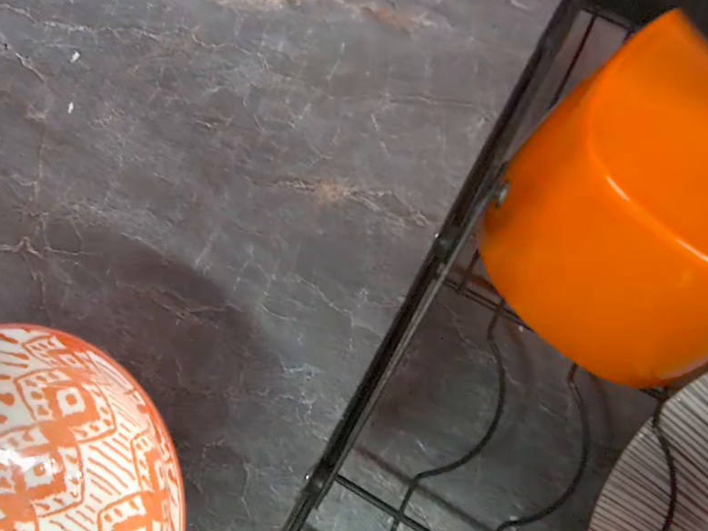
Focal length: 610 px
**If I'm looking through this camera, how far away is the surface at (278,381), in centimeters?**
I'd say 26.9 cm.

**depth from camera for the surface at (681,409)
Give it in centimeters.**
The surface at (681,409) sits about 24.4 cm away.

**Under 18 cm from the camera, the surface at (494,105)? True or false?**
false

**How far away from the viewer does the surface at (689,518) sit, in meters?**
The camera is 0.236 m from the surface at (689,518).

